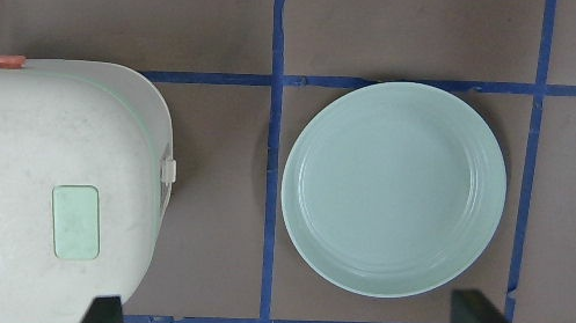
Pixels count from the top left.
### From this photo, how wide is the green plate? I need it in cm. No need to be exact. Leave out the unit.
20

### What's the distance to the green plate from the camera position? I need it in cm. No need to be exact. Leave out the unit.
50

